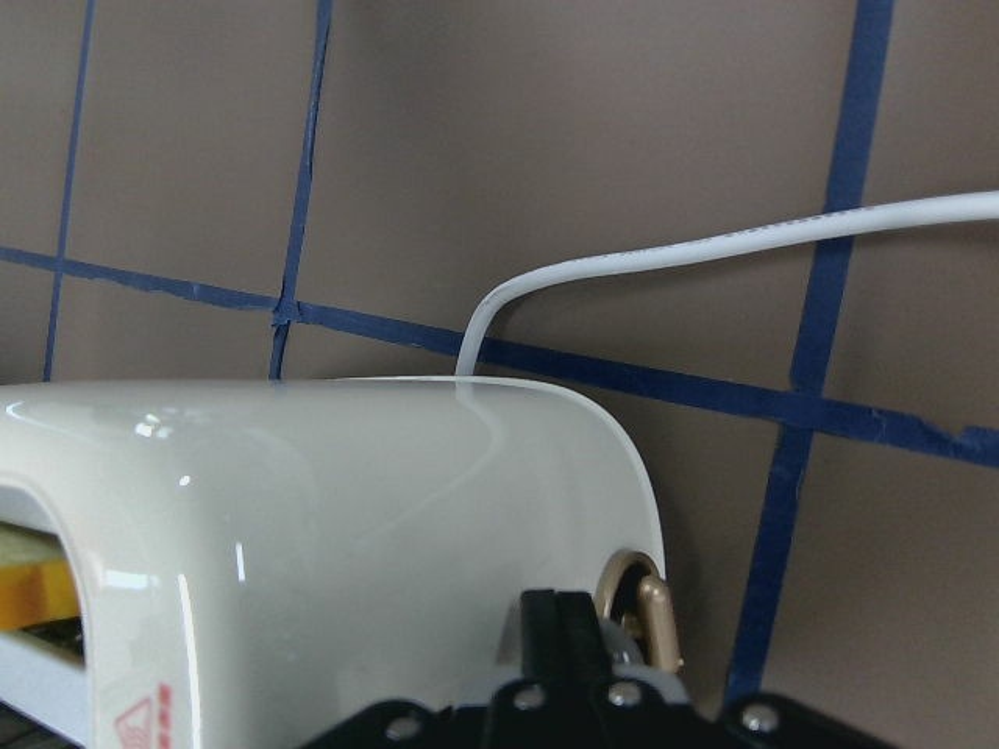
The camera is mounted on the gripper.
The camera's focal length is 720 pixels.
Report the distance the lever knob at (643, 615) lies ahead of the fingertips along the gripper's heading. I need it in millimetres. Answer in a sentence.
To be level with the lever knob at (643, 615), the gripper must still advance 32 mm.

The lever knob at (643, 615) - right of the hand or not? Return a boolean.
True

